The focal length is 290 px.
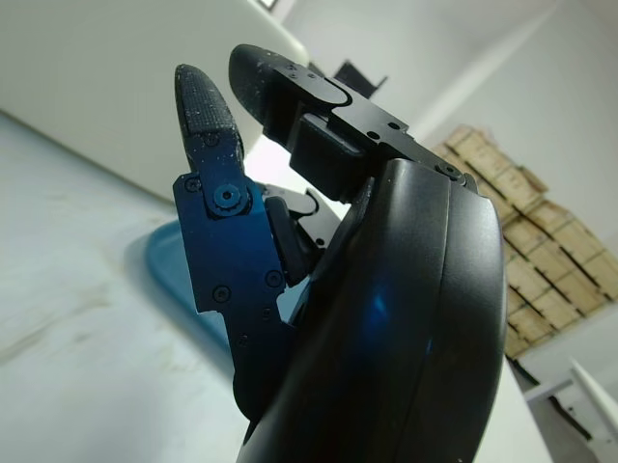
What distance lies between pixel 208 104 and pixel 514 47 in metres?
3.62

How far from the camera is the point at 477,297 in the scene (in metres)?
0.05

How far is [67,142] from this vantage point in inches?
8.80

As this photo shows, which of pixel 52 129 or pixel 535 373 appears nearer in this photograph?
pixel 52 129

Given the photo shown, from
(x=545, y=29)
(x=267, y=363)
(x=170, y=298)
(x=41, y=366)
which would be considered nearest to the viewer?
(x=267, y=363)

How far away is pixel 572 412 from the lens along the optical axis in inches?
109.54

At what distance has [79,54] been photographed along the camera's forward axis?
193 mm

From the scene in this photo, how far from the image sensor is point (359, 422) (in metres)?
0.05

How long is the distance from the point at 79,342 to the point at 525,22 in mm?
3798

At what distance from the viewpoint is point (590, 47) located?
2.37m

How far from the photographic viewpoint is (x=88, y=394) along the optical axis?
0.455 feet

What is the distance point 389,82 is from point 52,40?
11.535 feet

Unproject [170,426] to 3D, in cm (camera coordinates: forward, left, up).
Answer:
(15.0, 6.7, -10.5)

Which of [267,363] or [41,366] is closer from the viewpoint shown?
[267,363]

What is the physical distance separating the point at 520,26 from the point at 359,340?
12.318 feet

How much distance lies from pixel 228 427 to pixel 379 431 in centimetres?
15.7

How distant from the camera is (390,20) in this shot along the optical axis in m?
3.05

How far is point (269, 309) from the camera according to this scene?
0.232 ft

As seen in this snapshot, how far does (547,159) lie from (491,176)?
457mm

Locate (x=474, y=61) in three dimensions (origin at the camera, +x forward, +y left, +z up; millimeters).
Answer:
(2804, -1715, 1614)

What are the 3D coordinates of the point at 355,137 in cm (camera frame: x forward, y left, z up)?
(8.7, -1.7, 2.7)

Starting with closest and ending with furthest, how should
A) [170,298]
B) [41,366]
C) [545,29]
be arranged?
[41,366] → [170,298] → [545,29]
